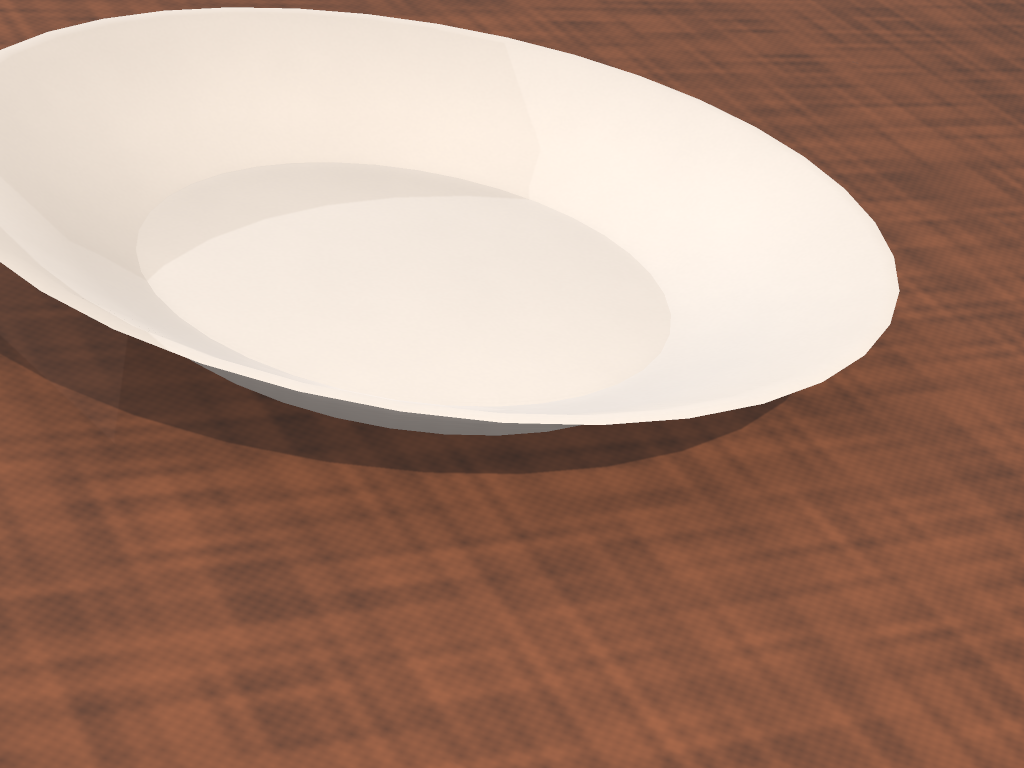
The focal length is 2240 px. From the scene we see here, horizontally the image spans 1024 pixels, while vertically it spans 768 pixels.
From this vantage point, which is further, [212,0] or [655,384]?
[212,0]

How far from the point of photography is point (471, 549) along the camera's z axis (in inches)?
13.82

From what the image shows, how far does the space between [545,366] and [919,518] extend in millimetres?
71

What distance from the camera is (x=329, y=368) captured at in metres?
0.39

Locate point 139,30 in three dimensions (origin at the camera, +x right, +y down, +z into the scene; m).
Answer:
(-0.078, -0.074, 0.466)

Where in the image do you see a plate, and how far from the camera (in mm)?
(426, 221), 450 mm

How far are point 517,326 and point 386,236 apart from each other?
0.04 metres

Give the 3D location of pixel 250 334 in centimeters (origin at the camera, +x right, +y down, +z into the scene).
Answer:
(-4.6, -0.9, 39.3)

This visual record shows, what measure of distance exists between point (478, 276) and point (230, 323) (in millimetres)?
57

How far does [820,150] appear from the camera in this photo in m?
0.54

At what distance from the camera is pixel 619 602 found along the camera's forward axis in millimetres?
345

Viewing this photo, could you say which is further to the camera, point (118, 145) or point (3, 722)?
point (118, 145)

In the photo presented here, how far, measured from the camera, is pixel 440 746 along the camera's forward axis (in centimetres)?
30.5

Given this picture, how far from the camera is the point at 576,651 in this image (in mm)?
331

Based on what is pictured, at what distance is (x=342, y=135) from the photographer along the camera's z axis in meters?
0.47

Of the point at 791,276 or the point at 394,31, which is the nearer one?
the point at 791,276

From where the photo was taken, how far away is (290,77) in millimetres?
478

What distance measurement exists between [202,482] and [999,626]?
5.10 inches
